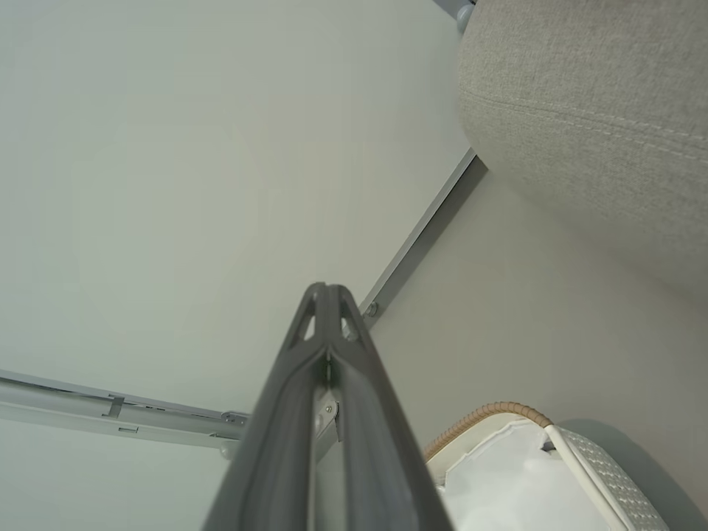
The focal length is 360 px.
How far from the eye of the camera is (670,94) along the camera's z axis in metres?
0.177

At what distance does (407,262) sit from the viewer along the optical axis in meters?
0.888

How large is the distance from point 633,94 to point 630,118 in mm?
12

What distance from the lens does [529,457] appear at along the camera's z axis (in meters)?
0.413

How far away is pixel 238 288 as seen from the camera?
2.397ft

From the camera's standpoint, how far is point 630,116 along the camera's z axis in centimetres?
19.7

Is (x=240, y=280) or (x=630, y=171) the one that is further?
(x=240, y=280)

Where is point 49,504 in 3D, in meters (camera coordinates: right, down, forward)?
(-0.504, 0.400, 0.528)

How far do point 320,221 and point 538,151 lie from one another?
472 mm

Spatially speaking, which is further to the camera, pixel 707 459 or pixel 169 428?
pixel 169 428

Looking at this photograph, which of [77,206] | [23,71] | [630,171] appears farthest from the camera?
[77,206]

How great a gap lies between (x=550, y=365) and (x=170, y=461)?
0.723 m

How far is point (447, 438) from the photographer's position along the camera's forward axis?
0.446 meters

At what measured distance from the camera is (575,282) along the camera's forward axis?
0.542 m

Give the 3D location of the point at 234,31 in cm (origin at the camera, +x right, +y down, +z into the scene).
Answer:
(-17.4, -34.6, 50.8)

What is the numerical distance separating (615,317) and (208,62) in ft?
2.179

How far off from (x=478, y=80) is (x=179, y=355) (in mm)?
770

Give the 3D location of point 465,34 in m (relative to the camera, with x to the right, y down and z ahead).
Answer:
(0.108, -0.224, 0.356)

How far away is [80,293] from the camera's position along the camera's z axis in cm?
63.6

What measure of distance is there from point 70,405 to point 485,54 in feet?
3.139

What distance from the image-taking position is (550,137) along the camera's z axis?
0.255 metres

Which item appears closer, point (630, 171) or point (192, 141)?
point (630, 171)

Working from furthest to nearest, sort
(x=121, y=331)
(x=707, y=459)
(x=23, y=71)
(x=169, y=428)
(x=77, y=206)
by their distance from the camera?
(x=169, y=428) → (x=121, y=331) → (x=77, y=206) → (x=23, y=71) → (x=707, y=459)
